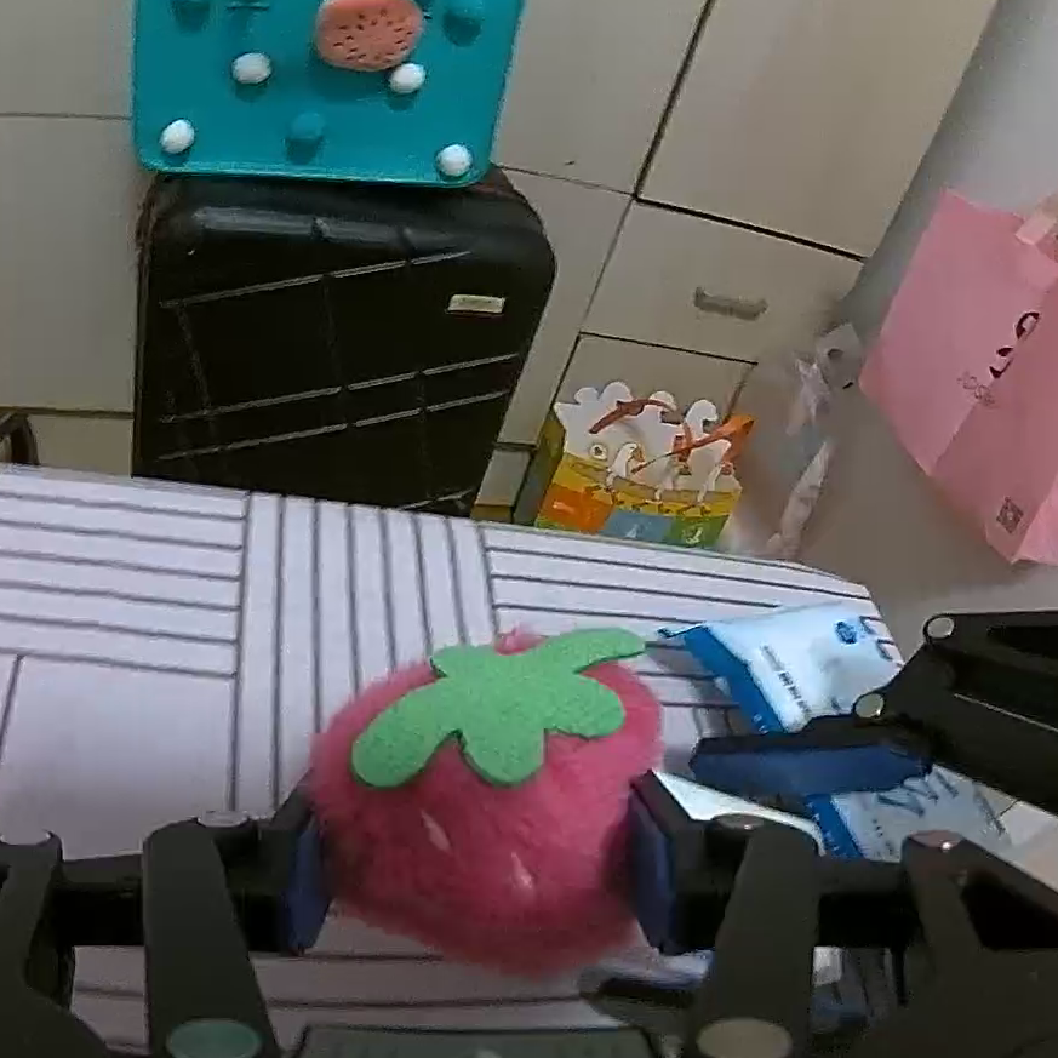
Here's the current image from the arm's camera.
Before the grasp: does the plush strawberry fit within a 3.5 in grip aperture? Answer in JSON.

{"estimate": true}

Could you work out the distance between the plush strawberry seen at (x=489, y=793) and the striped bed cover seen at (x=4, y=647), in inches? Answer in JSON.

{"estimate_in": 5.5}

